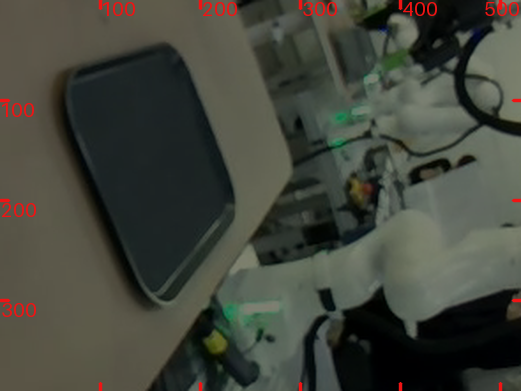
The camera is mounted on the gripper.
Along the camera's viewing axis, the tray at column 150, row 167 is 72.5 cm out.
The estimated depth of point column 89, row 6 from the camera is 69.4 cm.
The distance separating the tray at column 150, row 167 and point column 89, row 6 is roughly 19.8 cm.
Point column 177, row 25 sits 92.5 cm from the camera.
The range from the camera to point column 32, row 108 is 54.5 cm.
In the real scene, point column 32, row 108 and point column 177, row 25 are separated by 42.5 cm, point to point.
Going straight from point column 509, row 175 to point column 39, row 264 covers 492.4 cm.
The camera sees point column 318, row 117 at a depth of 297.0 cm.
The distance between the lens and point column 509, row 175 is 490.9 cm.
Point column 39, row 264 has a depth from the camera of 49.8 cm.
